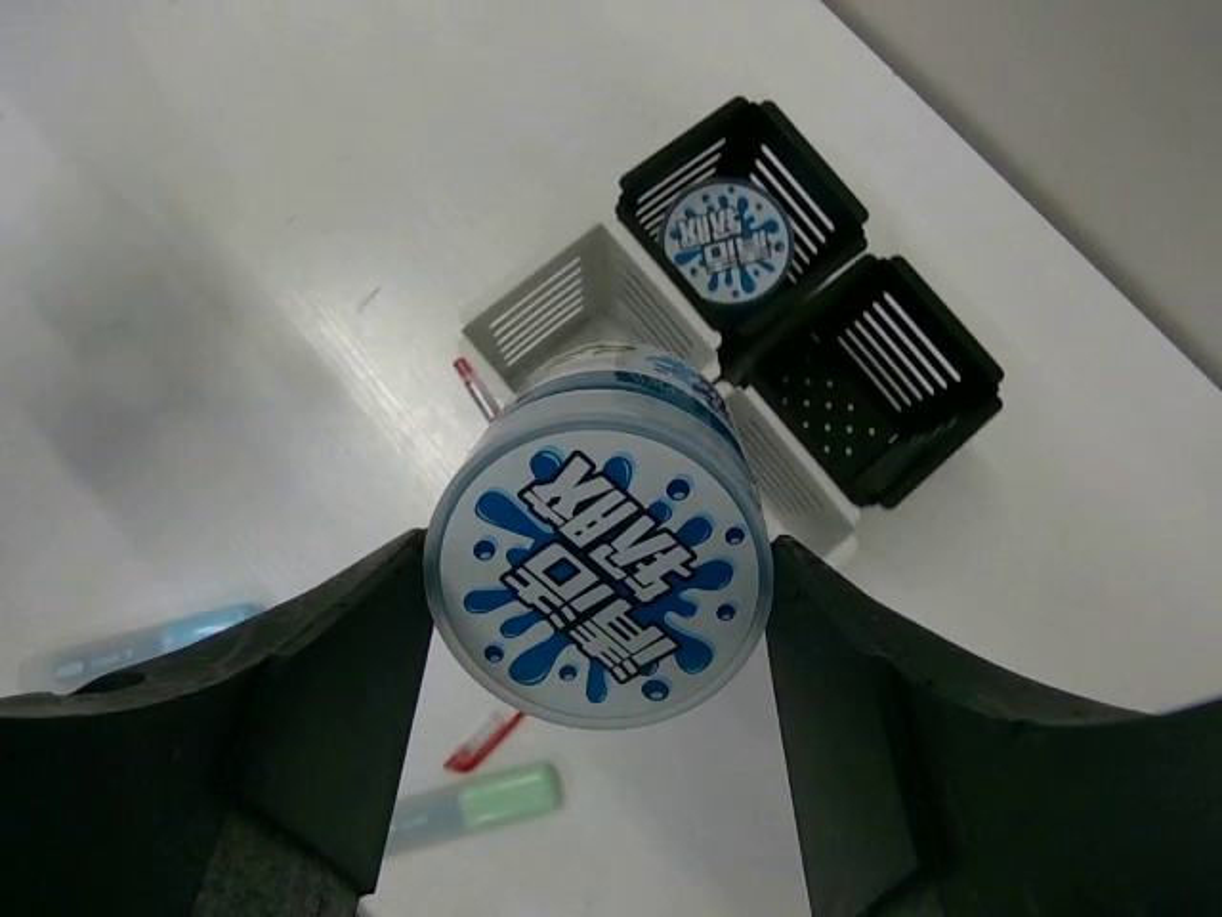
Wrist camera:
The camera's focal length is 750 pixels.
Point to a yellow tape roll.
no yellow tape roll in this image

Locate any slotted cups with one point.
(545, 306)

